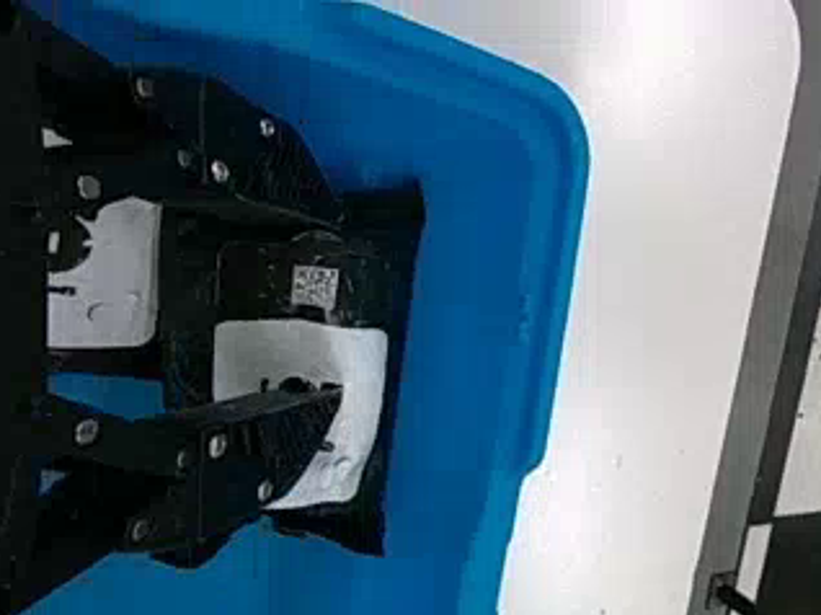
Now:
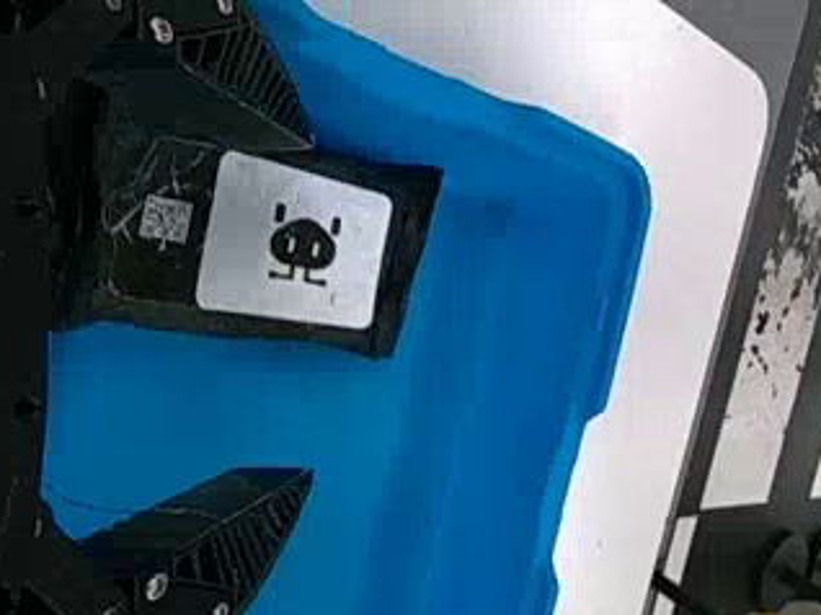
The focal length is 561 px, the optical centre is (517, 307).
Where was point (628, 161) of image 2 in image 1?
[549, 89]
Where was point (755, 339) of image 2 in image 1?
out of view
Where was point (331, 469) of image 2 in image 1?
hidden
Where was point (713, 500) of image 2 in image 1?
[788, 506]
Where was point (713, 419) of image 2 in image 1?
[783, 418]
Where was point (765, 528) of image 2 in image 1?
out of view
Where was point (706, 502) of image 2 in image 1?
[780, 508]
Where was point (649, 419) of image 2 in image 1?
[659, 450]
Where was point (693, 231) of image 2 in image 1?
[703, 201]
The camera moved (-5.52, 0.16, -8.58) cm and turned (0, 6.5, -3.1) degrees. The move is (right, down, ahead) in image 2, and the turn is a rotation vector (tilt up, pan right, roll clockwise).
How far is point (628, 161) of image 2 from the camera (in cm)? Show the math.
Match in image 1: (549, 89)
Lens distortion: small
Corrected for the turn = (549, 89) rotated by (0, -6.5, 3.1) degrees = (497, 90)
Disparity in x = 497 - 628 = -131 px
Pixels from centre = 497 - 517 = -20 px
Depth = (focal length * move right - pixels from centre * move ahead) / disparity = (561 * (-5.52) - (-20) * (-8.58)) / (-131) = (-3096.72 - 171.6) / (-131) = -3268.32 / (-131) = 24.9 cm
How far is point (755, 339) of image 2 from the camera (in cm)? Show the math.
Match in image 1: out of view, so can't triangulate
Estimated depth ~ 180.4 cm
